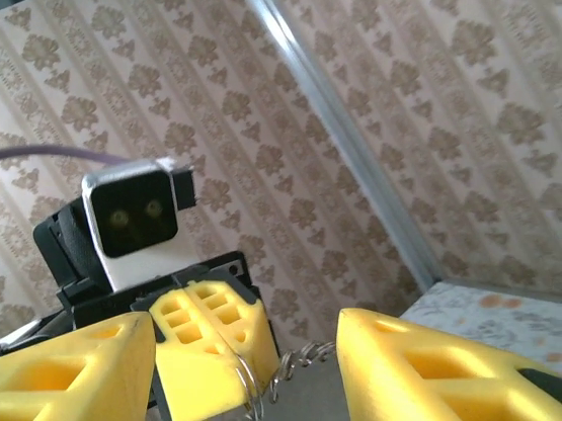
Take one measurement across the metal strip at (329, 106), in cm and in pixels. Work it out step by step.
Physical size ~ 5.7 cm
Edge pixels: (317, 114), (340, 100)
Size in pixels = sqrt((340 - 317)**2 + (114 - 100)**2) = 27 px
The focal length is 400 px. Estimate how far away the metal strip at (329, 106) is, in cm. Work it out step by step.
Depth = focal length * physical size / size in pixels = 400 * 5.7 / 27 = 84.4 cm
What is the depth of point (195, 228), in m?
0.791
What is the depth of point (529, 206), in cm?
62.4
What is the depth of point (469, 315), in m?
0.713
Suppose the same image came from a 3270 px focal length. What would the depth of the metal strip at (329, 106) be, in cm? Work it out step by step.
Depth = focal length * physical size / size in pixels = 3270 * 5.7 / 27 = 690.3 cm
